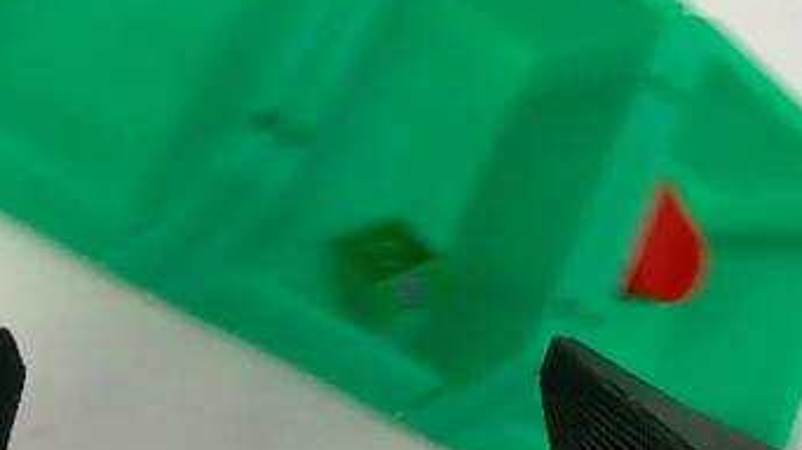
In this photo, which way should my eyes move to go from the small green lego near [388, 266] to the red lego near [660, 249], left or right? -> right
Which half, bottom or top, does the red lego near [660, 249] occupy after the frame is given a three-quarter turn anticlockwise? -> bottom
